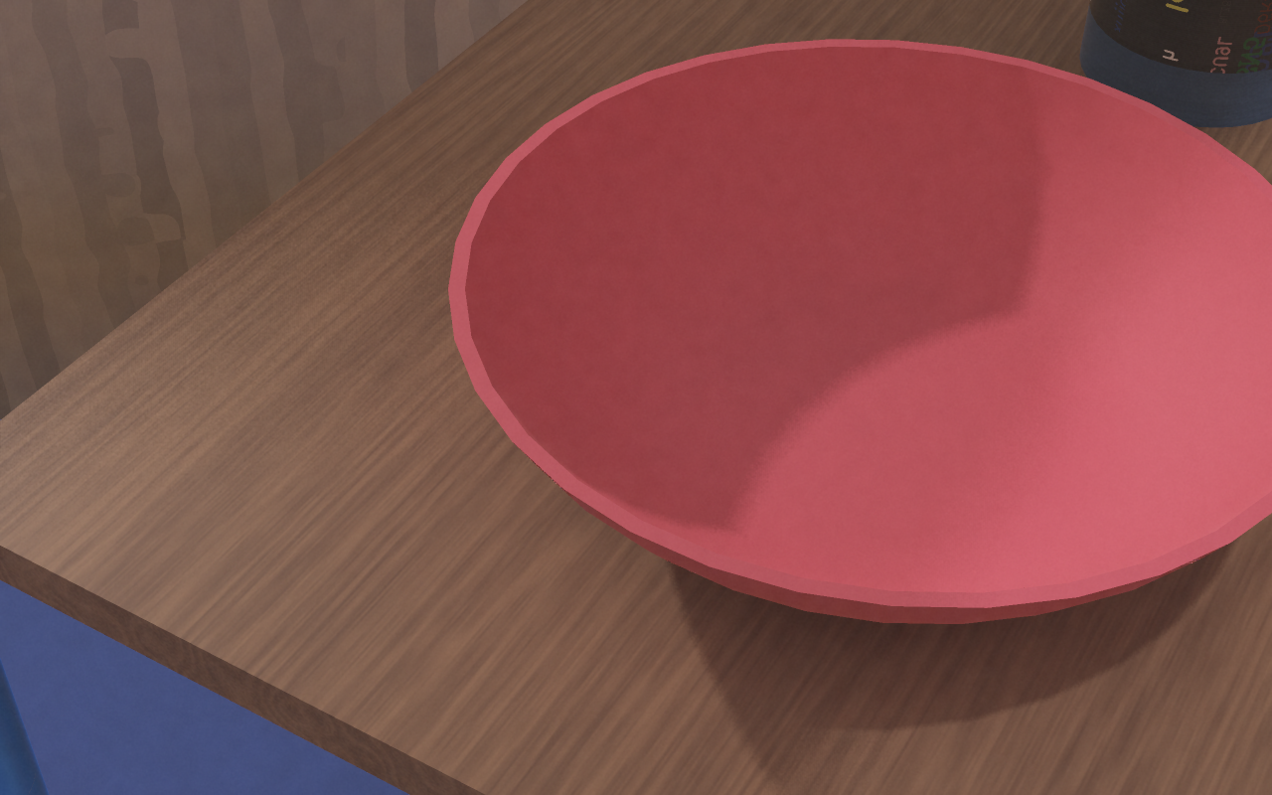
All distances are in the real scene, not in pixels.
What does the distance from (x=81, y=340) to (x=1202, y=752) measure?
0.76m

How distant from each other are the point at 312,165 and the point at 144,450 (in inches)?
22.62

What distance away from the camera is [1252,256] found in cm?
34.7

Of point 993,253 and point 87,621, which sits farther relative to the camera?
point 993,253

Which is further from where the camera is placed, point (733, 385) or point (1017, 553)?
point (733, 385)

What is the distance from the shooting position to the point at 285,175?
2.973 ft

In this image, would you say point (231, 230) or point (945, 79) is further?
point (231, 230)

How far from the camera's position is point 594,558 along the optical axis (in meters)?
0.33

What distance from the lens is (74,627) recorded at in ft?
2.33

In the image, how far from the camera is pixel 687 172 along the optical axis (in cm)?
38.2

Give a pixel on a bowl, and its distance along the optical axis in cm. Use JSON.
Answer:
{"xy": [882, 327], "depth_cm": 37.1}

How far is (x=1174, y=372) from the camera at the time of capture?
1.142 ft

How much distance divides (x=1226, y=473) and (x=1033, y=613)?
5.8 centimetres

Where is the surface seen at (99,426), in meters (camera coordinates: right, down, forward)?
(-0.104, 0.006, 0.354)

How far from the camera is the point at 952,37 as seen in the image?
46.2 cm

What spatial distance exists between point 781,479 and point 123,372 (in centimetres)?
13.4

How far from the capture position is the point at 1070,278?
1.222ft

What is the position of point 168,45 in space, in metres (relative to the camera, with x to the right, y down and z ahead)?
(-0.217, -0.164, 0.846)
